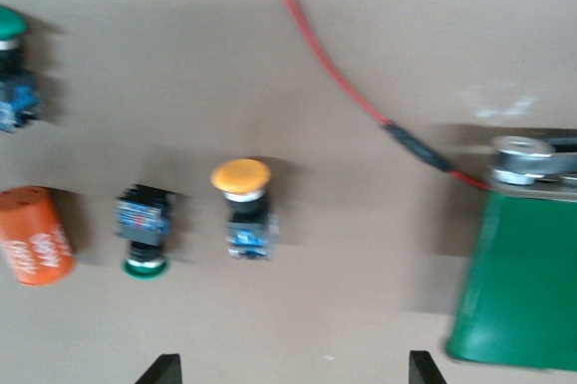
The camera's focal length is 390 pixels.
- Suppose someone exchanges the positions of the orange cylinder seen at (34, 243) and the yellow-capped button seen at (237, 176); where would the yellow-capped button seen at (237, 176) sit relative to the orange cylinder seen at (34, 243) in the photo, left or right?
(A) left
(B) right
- A
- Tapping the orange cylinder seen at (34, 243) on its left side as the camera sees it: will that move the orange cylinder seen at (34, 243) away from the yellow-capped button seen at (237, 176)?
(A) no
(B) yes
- A
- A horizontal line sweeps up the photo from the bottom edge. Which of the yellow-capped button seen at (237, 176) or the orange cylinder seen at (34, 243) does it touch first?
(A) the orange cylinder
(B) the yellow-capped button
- A
